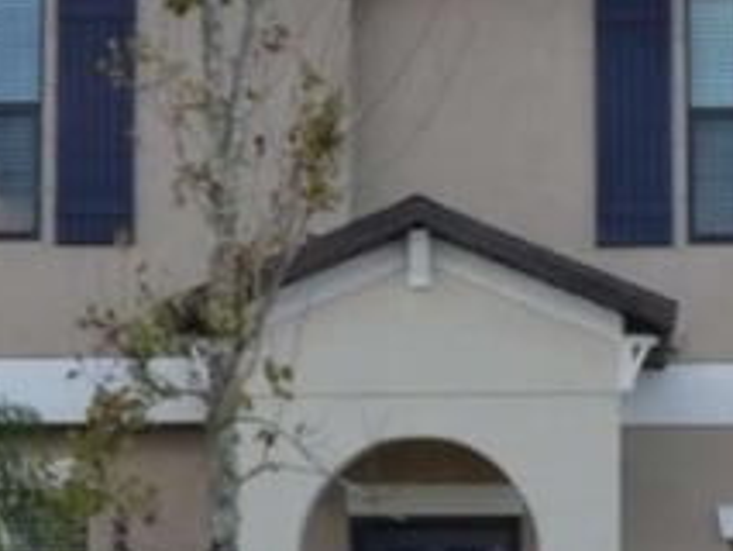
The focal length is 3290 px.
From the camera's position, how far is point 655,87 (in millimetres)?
20566

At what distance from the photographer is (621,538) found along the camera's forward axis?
19985 mm

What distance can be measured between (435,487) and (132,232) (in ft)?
8.01

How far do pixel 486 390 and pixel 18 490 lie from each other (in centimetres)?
274

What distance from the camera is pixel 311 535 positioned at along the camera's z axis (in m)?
20.3

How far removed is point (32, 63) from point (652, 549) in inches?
191

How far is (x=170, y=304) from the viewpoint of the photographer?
16273mm

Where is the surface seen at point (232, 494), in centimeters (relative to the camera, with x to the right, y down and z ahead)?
(-62, 102, 1547)

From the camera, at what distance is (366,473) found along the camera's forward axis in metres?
20.4

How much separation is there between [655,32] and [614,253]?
1419 millimetres

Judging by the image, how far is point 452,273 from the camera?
1887cm

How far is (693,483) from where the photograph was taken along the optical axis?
20325 mm

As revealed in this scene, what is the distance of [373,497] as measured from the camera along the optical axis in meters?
20.4

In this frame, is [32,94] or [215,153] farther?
[32,94]

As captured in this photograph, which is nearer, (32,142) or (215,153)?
(215,153)

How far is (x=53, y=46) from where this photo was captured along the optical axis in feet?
67.2

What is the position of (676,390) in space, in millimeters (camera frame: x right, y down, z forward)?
(1918, 716, 20369)

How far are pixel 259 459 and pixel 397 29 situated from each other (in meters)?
3.28

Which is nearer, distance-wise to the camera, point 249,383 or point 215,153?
point 215,153

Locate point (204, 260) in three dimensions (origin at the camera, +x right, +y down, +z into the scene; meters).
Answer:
(-0.98, -0.09, 20.12)

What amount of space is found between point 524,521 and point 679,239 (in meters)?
2.00
